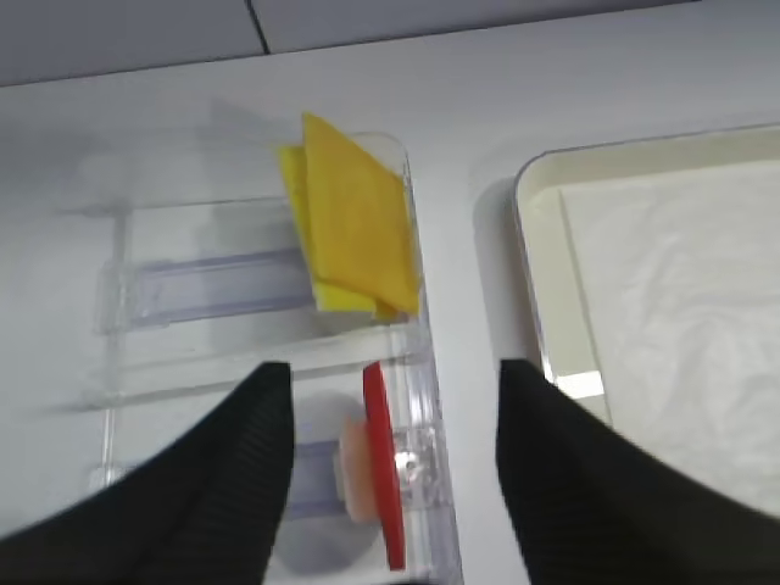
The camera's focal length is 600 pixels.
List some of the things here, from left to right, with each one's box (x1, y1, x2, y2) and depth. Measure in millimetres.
1. clear plastic organizer: [83, 193, 461, 585], 347 mm
2. yellow sponge: [303, 113, 419, 314], 291 mm
3. red plastic object: [363, 362, 406, 570], 247 mm
4. white tray: [516, 127, 780, 516], 334 mm

